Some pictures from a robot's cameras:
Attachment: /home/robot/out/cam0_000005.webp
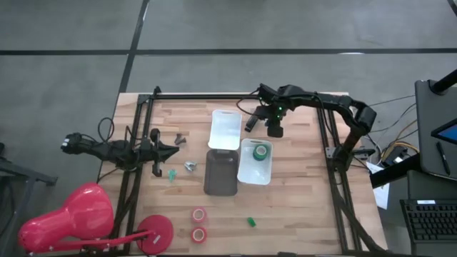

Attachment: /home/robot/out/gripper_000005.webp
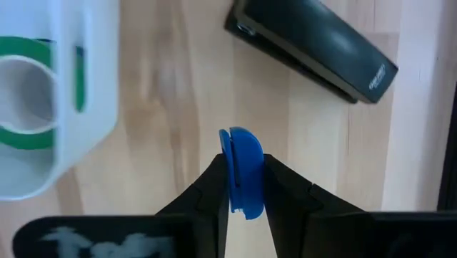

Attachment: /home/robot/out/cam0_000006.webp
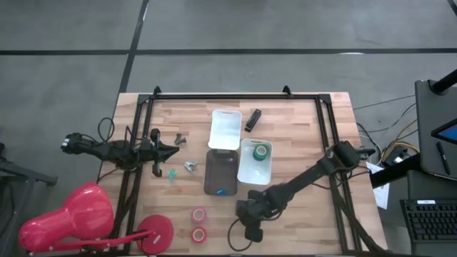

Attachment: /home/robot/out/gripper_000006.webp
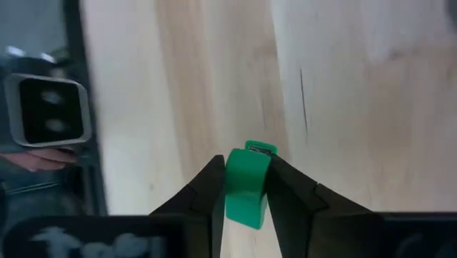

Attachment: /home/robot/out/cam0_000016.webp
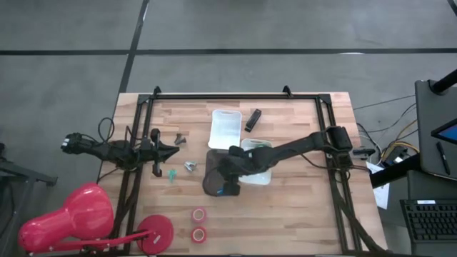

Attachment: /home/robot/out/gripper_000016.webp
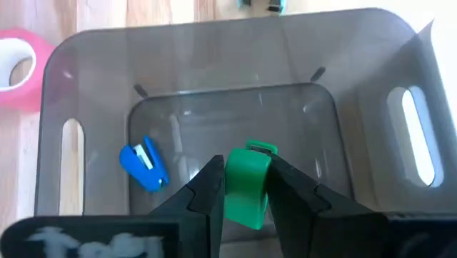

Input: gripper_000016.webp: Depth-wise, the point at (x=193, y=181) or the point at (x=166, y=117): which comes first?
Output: point at (x=193, y=181)
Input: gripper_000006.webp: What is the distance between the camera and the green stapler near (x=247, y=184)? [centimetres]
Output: 9
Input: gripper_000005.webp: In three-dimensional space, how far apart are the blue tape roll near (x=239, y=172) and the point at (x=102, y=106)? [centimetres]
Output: 12
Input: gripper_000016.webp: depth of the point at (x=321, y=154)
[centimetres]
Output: 19
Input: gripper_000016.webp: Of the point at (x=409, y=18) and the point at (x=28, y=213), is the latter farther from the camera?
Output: no
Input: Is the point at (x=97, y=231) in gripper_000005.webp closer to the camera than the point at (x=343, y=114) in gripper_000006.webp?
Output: yes
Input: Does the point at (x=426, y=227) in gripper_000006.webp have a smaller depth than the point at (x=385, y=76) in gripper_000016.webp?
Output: yes
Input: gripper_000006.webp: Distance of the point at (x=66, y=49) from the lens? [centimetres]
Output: 18
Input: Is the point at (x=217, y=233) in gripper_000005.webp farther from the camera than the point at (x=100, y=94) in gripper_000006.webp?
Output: no
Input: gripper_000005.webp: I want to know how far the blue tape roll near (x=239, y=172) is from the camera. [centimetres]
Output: 10
